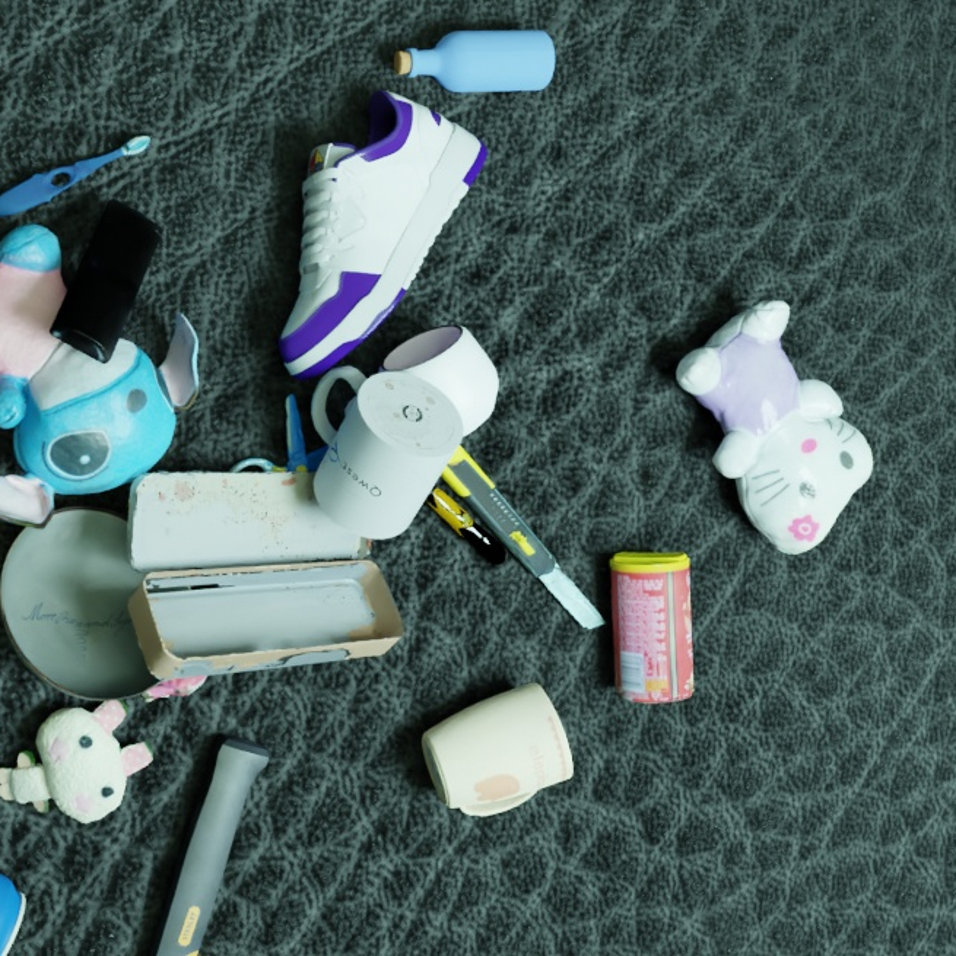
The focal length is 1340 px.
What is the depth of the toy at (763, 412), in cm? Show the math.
Edge pixels: (718, 329), (833, 527)
Real size across the line of sight ≈ 20.2 cm
Size in pixels = √((833 − 718)² + (527 − 329)²) = 229 px
Distance = focal length × real size ÷ size in pixels = 1340 × 20.2 ÷ 229 = 118.2 cm
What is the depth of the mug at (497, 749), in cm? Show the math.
Edge pixels: (434, 784), (562, 723)
Real size across the line of sight ≈ 11.6 cm
Size in pixels = √((562 − 434)² + (784 − 723)²) = 142 px
Distance = focal length × real size ÷ size in pixels = 1340 × 11.6 ÷ 142 = 109.5 cm
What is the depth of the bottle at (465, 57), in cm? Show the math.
Edge pixels: (394, 64), (556, 59)
Real size across the line of sight ≈ 13.1 cm
Size in pixels = √((556 − 394)² + (64 − 59)²) = 162 px
Distance = focal length × real size ÷ size in pixels = 1340 × 13.1 ÷ 162 = 108.4 cm
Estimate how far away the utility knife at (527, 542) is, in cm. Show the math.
Edge pixels: (450, 458), (596, 628)
Real size across the line of sight ≈ 18.9 cm
Size in pixels = √((596 − 450)² + (628 − 458)²) = 224 px
Distance = focal length × real size ÷ size in pixels = 1340 × 18.9 ÷ 224 = 113.1 cm
